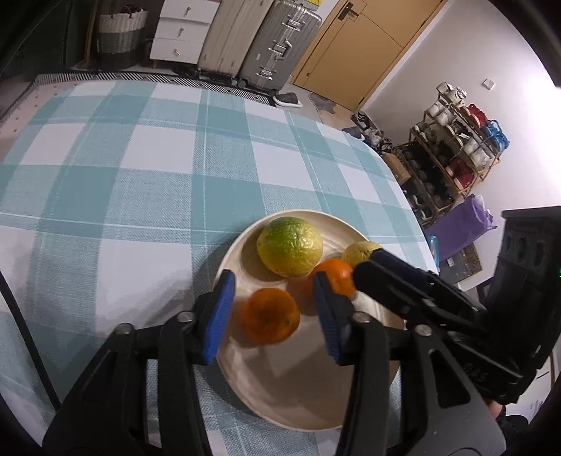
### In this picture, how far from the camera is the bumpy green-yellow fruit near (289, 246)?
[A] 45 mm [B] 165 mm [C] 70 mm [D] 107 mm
B

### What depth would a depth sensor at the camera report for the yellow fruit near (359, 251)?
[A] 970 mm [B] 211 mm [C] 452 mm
B

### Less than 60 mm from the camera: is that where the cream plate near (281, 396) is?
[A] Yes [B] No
B

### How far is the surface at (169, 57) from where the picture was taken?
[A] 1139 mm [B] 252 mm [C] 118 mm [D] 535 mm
A

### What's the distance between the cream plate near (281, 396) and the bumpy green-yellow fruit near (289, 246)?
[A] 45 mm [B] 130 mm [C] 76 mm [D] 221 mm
B

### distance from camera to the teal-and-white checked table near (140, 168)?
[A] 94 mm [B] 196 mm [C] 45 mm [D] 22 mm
B

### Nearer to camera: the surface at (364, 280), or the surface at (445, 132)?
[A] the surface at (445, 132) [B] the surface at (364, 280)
B

